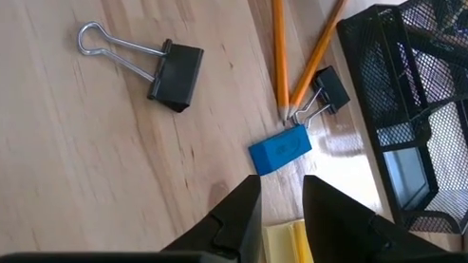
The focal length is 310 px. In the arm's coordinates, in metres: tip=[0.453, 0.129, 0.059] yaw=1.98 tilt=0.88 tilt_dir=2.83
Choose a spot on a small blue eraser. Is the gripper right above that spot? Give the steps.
Small blue eraser: pixel (275, 151)
Going straight down, the gripper lands at: (198, 195)
Offset right in the picture ≈ 0.049 m
Offset up in the picture ≈ 0.029 m
Picture right, in the arm's axes = (cos(yaw), sin(yaw)) = (cos(1.98), sin(1.98)) = (-0.398, 0.917)
Picture up, in the arm's axes = (-sin(yaw), cos(yaw)) = (-0.917, -0.398)
Move = offset right · picture right + offset up · picture up = 0.049 · (-0.398, 0.917) + 0.029 · (-0.917, -0.398) = (-0.046, 0.033) m
Target = tip + move = (0.453, 0.129) + (-0.046, 0.033) = (0.407, 0.162) m
Distance to move = √((-0.046)² + 0.033²) = 0.057 m
Lined up (within 0.02 m)? 0.057 ≥ 0.02, so no
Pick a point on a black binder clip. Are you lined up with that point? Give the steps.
Black binder clip: pixel (174, 79)
Going straight down, the gripper lands at: (198, 195)
Offset right in the picture ≈ -0.022 m
Offset up in the picture ≈ 0.055 m
Picture right, in the arm's axes = (cos(yaw), sin(yaw)) = (cos(1.98), sin(1.98)) = (-0.398, 0.917)
Picture up, in the arm's axes = (-sin(yaw), cos(yaw)) = (-0.917, -0.398)
Move = offset right · picture right + offset up · picture up = -0.022 · (-0.398, 0.917) + 0.055 · (-0.917, -0.398) = (-0.042, -0.042) m
Target = tip + move = (0.453, 0.129) + (-0.042, -0.042) = (0.411, 0.087) m
Distance to move = √((-0.042)² + (-0.042)²) = 0.059 m
Lined up (within 0.02 m)? 0.059 ≥ 0.02, so no
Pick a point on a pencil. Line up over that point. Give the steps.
Pencil: pixel (318, 53)
Going straight down, the gripper lands at: (198, 195)
Offset right in the picture ≈ 0.097 m
Offset up in the picture ≈ 0.114 m
Picture right, in the arm's axes = (cos(yaw), sin(yaw)) = (cos(1.98), sin(1.98)) = (-0.398, 0.917)
Picture up, in the arm's axes = (-sin(yaw), cos(yaw)) = (-0.917, -0.398)
Move = offset right · picture right + offset up · picture up = 0.097 · (-0.398, 0.917) + 0.114 · (-0.917, -0.398) = (-0.143, 0.044) m
Target = tip + move = (0.453, 0.129) + (-0.143, 0.044) = (0.310, 0.173) m
Distance to move = √((-0.143)² + 0.044²) = 0.150 m
Already lined up (within 0.02 m)? 0.150 ≥ 0.02, so no
